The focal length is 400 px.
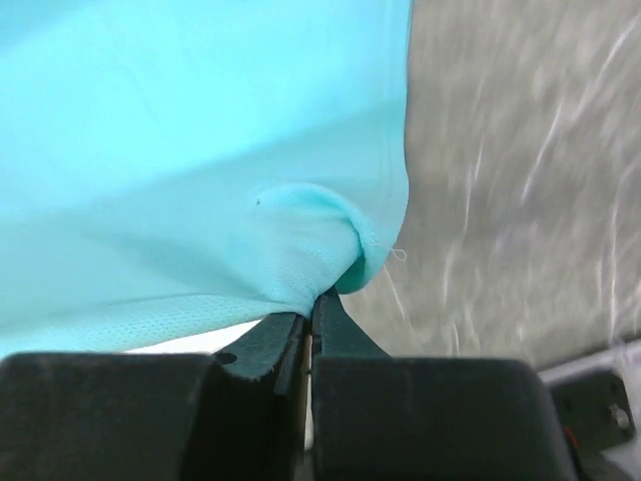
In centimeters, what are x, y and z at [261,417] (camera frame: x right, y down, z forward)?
(-0.9, 2.4, 5.2)

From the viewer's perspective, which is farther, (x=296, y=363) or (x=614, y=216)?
(x=614, y=216)

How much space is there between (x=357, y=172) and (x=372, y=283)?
0.286 feet

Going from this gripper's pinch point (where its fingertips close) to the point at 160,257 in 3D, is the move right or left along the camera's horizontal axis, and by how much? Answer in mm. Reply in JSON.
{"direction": "left", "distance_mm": 120}

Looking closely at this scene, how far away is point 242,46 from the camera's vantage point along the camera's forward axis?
287 mm

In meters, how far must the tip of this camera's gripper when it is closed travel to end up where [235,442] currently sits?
0.104

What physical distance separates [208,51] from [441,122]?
18.1 cm

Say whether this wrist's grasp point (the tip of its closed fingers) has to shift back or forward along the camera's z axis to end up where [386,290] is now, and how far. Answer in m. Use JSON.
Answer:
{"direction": "forward", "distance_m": 0.165}

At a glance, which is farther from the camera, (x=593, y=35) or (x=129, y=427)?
(x=593, y=35)

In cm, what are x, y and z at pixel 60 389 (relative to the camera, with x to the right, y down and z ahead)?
(-2.2, 1.2, 3.2)

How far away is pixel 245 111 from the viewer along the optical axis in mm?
295

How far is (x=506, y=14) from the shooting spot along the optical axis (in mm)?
295

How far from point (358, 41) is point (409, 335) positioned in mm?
230

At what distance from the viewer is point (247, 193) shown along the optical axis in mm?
295

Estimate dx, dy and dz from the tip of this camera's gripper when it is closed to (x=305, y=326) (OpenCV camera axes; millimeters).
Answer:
(-1, 4, -48)

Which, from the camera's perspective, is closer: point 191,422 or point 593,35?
point 191,422

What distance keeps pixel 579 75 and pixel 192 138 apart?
30.2cm

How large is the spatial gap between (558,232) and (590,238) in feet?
0.092

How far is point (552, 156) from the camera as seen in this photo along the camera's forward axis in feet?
1.012

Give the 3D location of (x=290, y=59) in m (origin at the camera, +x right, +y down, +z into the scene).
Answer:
(-0.028, -0.132, 0.290)

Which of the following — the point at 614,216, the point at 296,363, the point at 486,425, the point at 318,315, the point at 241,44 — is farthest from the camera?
the point at 614,216

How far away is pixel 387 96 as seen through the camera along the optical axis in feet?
0.974

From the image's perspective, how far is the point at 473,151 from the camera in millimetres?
305

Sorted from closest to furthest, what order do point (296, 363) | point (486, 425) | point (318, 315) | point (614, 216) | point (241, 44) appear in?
point (486, 425)
point (296, 363)
point (318, 315)
point (241, 44)
point (614, 216)

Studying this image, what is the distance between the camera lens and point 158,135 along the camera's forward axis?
296 millimetres

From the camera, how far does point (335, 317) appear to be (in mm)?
102

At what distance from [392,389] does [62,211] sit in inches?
13.41
